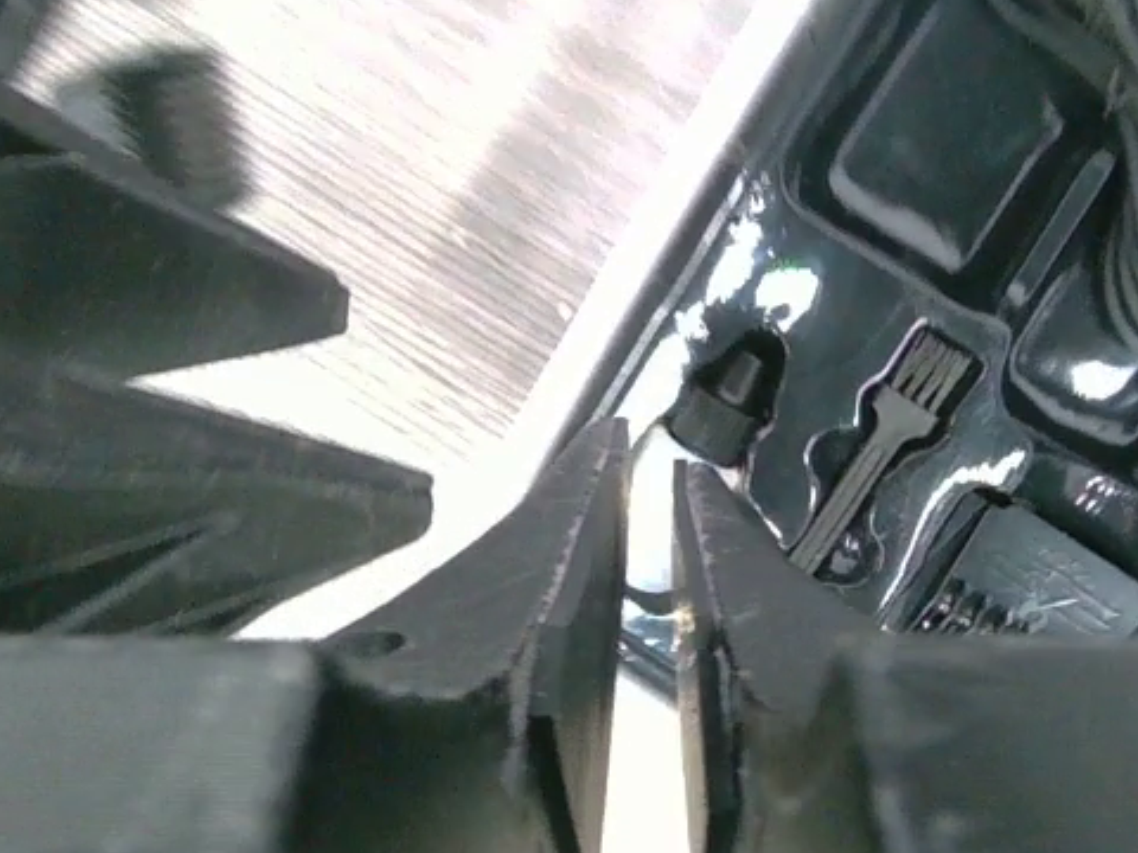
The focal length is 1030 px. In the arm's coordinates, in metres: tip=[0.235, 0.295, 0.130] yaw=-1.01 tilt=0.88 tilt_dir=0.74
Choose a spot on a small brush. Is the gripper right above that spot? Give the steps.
Small brush: at (890, 432)
Spot straight below the gripper: (634, 479)
Error right in the image ~ 0.037 m
Error up in the image ~ 0.003 m
Image right, in the arm's axes = (cos(yaw), sin(yaw)) = (cos(-1.01), sin(-1.01)) = (0.532, -0.847)
Image up, in the arm's axes = (-sin(yaw), cos(yaw)) = (0.847, 0.532)
Move = error right * image right + error up * image up = 0.037 * (0.532, -0.847) + 0.003 * (0.847, 0.532) = (0.022, -0.030) m
Goal = tip + move = (0.235, 0.295) + (0.022, -0.030) = (0.257, 0.265) m
Distance to move = sqrt(0.022**2 + (-0.030)**2) = 0.037 m
Lined up (within 0.02 m)? 0.037 >= 0.02, so no
